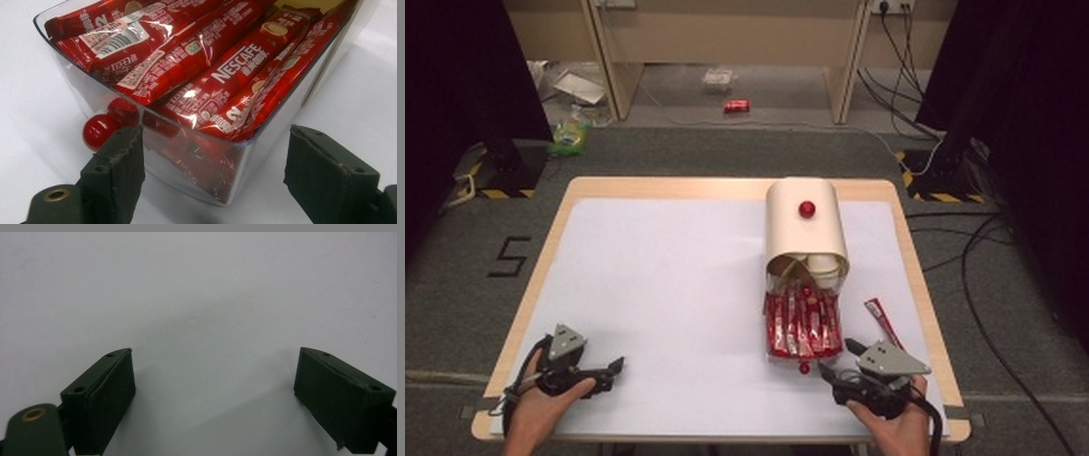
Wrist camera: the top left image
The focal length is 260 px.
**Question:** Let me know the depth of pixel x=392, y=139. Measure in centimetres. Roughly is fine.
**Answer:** The depth is 19 centimetres.

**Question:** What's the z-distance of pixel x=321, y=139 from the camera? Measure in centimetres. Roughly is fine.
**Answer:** That's 9 centimetres.

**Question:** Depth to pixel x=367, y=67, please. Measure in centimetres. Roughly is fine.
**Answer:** Roughly 25 centimetres.

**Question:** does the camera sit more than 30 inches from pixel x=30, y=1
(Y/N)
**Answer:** N

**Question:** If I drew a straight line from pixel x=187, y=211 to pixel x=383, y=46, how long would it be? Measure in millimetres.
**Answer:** I get 266 millimetres.

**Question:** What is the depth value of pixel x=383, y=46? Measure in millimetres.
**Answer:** 274 millimetres from the camera.

